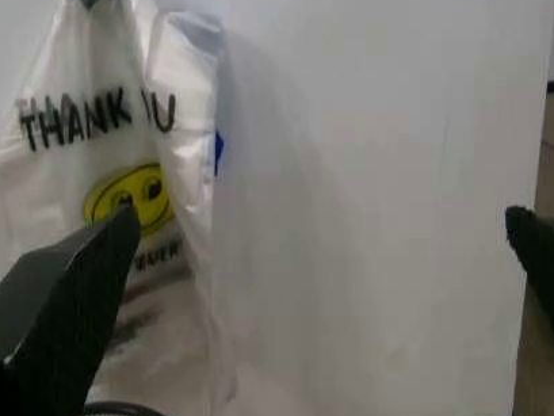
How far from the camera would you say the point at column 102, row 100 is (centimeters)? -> 47.5cm
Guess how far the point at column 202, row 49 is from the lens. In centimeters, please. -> 45.0cm
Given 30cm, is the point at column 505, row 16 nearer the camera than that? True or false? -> false
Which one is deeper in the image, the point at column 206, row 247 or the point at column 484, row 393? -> the point at column 484, row 393
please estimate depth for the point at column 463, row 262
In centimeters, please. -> 57.5cm
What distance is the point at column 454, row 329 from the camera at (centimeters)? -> 59.9cm
